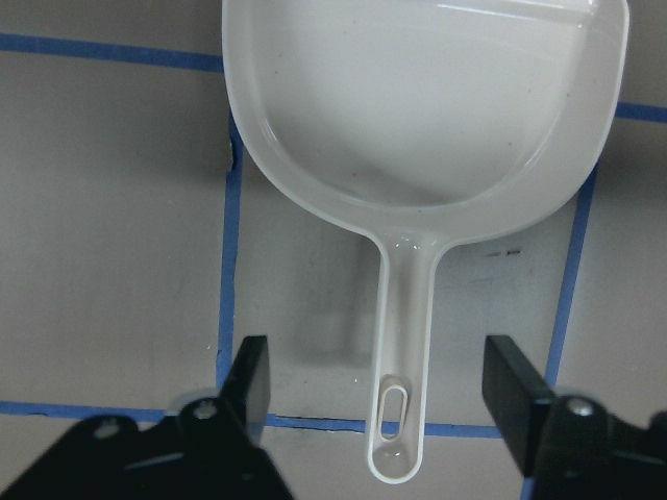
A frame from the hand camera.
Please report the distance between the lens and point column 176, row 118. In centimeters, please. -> about 31.4 centimeters
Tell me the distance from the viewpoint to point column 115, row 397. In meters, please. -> about 0.349 meters
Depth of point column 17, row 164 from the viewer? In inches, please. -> about 12.3 inches
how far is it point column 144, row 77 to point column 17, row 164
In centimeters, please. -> about 10.0 centimeters
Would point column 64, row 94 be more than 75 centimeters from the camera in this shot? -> no
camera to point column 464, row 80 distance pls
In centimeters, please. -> about 32.0 centimeters
